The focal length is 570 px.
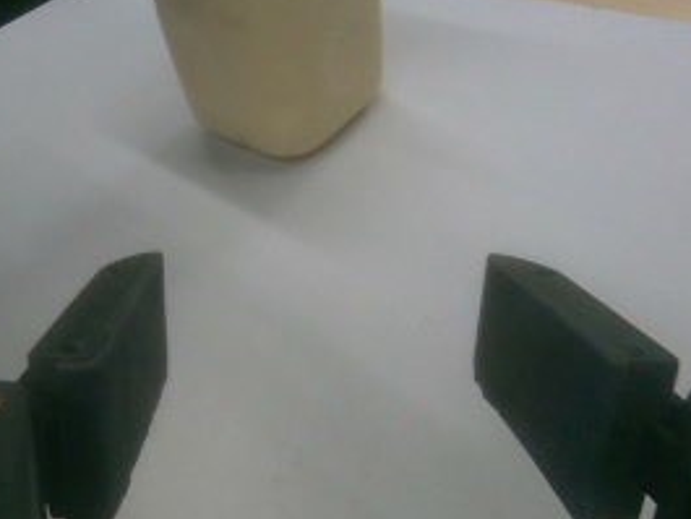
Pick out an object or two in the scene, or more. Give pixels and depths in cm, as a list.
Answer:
- holder [272, 40]: 22.3 cm

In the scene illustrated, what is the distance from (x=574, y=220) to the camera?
239 mm

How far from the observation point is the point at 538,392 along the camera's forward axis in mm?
88

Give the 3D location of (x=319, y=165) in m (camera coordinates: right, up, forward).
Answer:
(-0.013, 0.045, 0.275)

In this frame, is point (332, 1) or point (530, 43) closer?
point (332, 1)

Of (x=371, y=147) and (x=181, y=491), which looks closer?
(x=181, y=491)

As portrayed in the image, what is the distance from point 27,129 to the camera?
0.324 metres

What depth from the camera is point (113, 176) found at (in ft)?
0.937

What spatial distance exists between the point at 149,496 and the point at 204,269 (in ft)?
0.311

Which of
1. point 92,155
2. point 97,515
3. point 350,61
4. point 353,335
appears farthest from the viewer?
point 92,155

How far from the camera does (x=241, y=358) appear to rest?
207mm

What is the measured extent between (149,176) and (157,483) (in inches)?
6.35

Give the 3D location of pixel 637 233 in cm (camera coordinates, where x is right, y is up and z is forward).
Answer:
(11.0, 1.0, 23.1)

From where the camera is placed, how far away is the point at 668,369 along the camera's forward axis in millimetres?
73

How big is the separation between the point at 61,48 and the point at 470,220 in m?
0.328

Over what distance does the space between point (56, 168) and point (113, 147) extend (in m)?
0.033

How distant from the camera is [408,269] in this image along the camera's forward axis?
22.9 centimetres

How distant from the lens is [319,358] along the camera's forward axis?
0.672 feet
